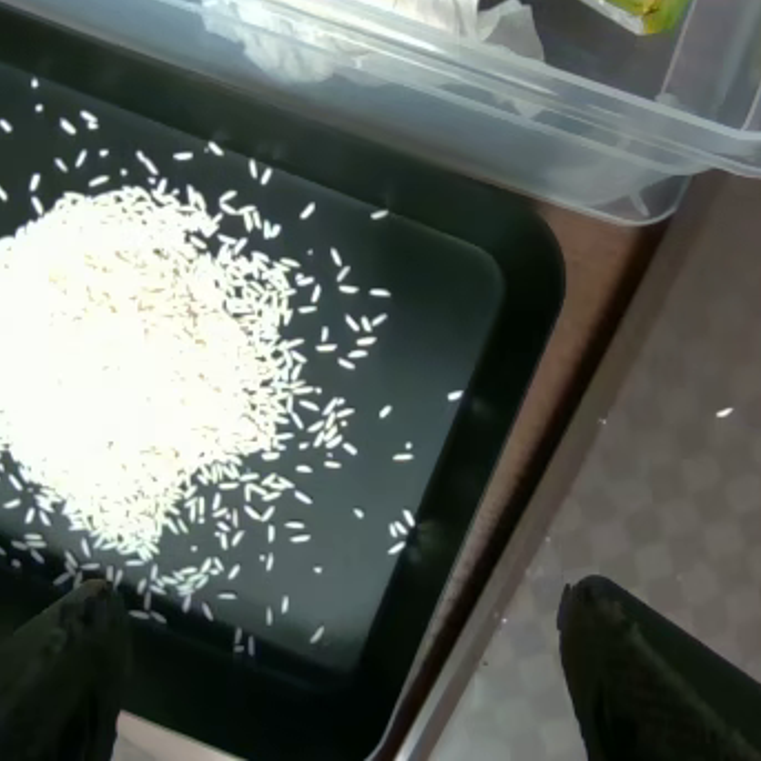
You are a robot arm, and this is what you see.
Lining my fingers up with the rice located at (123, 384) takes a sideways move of seven centimetres to the left.
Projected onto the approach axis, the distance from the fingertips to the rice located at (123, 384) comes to fifteen centimetres.
